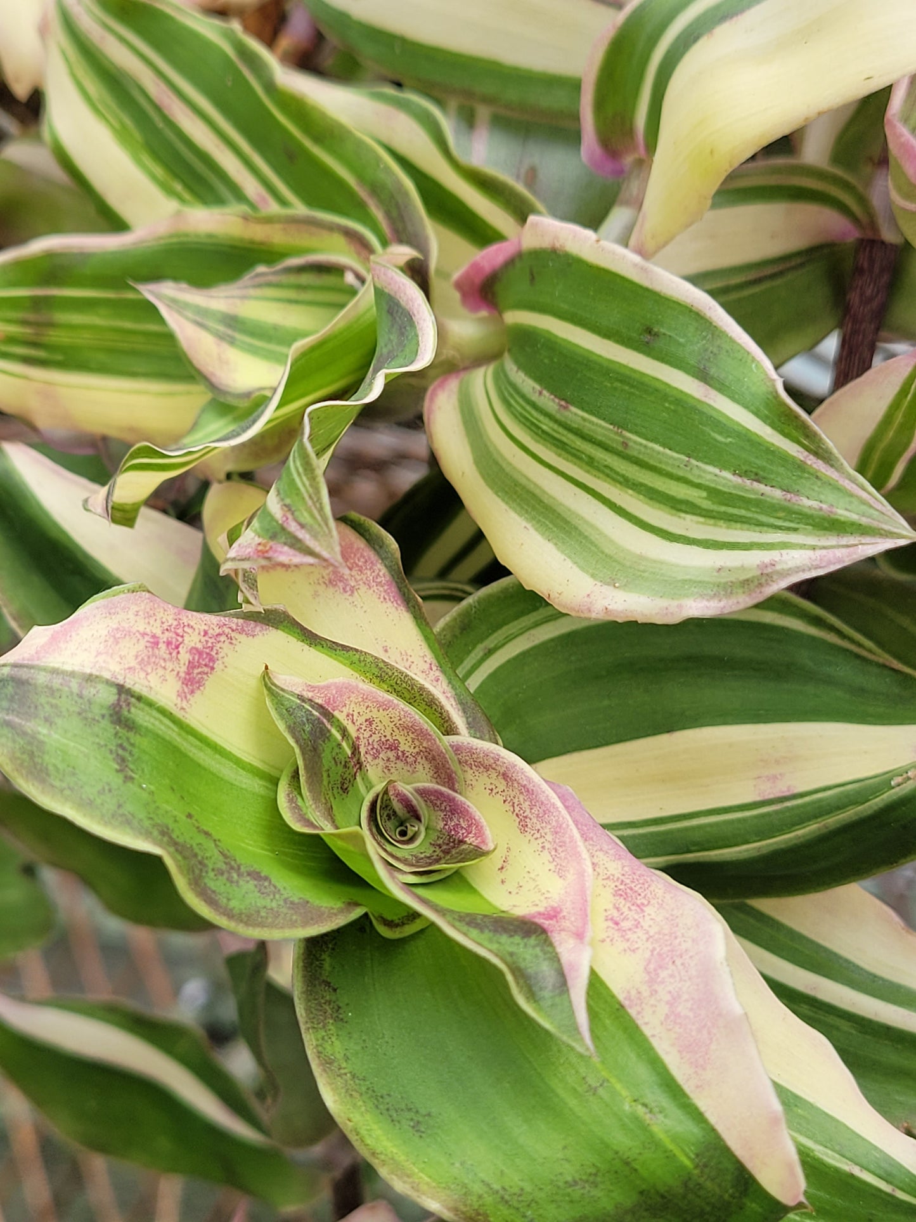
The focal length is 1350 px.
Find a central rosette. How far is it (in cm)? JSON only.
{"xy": [444, 832], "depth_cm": 13.3}
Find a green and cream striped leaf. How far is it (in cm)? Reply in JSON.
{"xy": [329, 419], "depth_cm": 13.6}
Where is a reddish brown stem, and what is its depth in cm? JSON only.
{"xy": [865, 308], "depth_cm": 18.1}
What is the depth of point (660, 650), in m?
0.155
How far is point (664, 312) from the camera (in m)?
0.135
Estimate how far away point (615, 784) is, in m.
0.154
